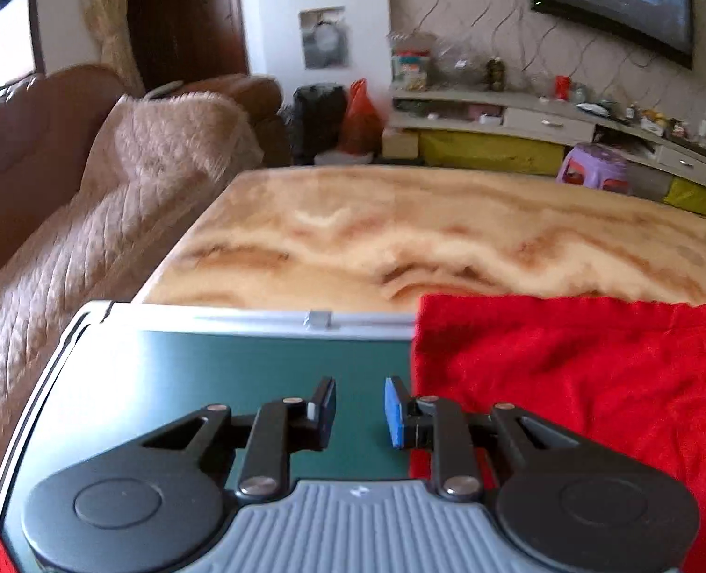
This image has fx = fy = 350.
From where the picture was taken, the surface at <243, 162> is about 927 millimetres away.
From where the picture was taken, the surface at <204, 257> is about 302 millimetres away.
From where the picture was taken, the surface at <556, 94> is about 1437 millimetres away.
From where the picture was taken, the surface at <63, 257> is about 532 millimetres away.
From where the picture was taken, the surface at <552, 248> is about 279 millimetres away.
From where the picture was taken, the surface at <228, 54> is about 1742 millimetres away.
Relative to the camera, the surface at <246, 399> sits at a depth of 175 millimetres.
